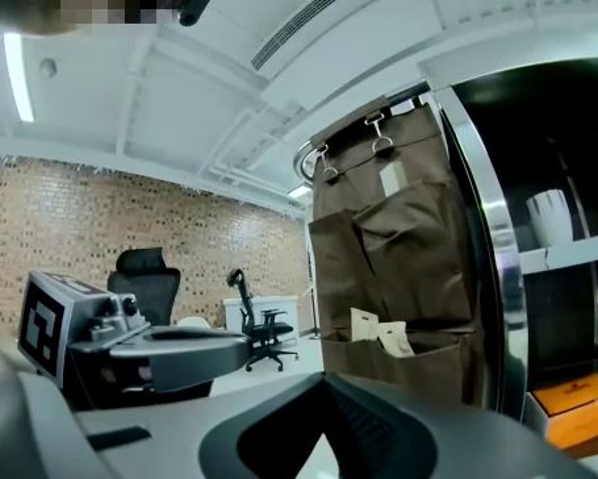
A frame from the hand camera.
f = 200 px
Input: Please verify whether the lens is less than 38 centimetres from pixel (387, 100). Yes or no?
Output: yes
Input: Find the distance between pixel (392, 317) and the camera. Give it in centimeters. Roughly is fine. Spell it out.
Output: twenty-four centimetres
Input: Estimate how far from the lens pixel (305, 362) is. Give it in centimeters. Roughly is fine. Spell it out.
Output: two hundred twelve centimetres
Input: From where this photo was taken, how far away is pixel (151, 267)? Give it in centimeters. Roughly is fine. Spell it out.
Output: one hundred twenty-one centimetres
